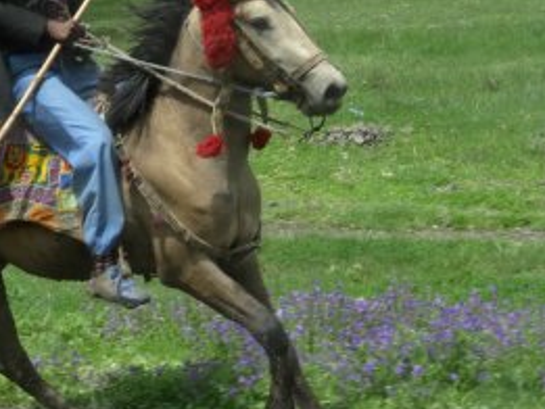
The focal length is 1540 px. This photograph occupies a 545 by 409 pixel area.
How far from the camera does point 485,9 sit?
29830 mm

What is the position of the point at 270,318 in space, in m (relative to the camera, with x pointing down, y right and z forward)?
(0.52, -0.01, 7.11)

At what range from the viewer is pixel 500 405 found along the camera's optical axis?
800 centimetres

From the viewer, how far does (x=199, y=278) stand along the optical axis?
23.7 ft

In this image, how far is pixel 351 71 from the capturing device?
23.4 m

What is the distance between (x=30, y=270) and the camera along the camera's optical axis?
7861 mm

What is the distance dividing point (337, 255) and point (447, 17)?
51.6 feet

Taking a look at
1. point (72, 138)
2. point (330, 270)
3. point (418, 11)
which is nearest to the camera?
point (72, 138)

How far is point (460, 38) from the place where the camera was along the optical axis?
26.0 m

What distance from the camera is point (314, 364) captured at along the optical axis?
8.60m

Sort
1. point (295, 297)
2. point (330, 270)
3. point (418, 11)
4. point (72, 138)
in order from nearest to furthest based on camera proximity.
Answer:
1. point (72, 138)
2. point (295, 297)
3. point (330, 270)
4. point (418, 11)

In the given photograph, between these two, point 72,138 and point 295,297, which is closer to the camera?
point 72,138

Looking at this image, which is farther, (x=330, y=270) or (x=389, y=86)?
(x=389, y=86)

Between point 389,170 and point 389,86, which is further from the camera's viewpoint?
point 389,86

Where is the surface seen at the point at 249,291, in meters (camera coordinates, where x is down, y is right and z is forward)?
(0.42, -0.11, 7.52)

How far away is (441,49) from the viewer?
83.7 feet

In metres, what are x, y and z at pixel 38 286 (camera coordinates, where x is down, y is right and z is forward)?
(0.69, -1.97, 13.07)

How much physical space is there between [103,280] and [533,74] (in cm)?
1620

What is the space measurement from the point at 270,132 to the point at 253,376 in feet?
4.90

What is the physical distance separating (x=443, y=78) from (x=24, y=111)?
1557cm

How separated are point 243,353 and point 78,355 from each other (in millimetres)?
1457

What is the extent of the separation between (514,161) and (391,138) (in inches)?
73.3

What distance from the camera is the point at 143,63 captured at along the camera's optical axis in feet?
24.5
